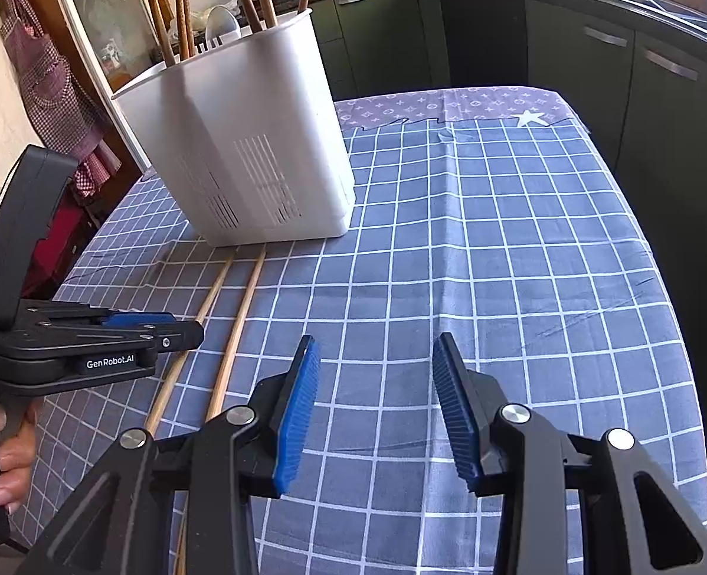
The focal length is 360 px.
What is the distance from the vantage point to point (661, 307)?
0.164m

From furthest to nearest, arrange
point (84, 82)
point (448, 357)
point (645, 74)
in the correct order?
point (84, 82) → point (645, 74) → point (448, 357)

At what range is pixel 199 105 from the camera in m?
0.186

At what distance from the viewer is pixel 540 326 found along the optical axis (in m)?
0.185

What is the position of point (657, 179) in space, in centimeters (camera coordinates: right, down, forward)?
(62.9, -21.0, 53.3)

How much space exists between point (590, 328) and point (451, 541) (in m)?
0.136

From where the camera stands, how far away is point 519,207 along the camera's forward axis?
0.245m

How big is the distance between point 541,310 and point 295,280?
0.533ft

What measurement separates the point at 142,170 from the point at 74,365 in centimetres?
130.5

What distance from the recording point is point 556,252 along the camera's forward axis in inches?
8.34

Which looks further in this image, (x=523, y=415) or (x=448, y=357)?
(x=448, y=357)

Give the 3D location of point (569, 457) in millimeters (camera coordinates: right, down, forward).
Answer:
(49, 40, 66)

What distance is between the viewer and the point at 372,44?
1.482 metres

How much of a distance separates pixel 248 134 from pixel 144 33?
1775 millimetres

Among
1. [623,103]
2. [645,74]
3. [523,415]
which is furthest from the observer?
[623,103]

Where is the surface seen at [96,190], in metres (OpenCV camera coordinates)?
(-1.048, -0.365, 1.163)

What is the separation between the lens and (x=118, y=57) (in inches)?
39.65

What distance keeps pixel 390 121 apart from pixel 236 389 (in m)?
0.315

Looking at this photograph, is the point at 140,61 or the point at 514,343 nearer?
the point at 514,343

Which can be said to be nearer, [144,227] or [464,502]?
[464,502]

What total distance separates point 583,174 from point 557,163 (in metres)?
0.027

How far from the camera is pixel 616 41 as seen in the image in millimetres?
459

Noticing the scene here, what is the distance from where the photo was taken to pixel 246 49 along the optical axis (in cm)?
15.5
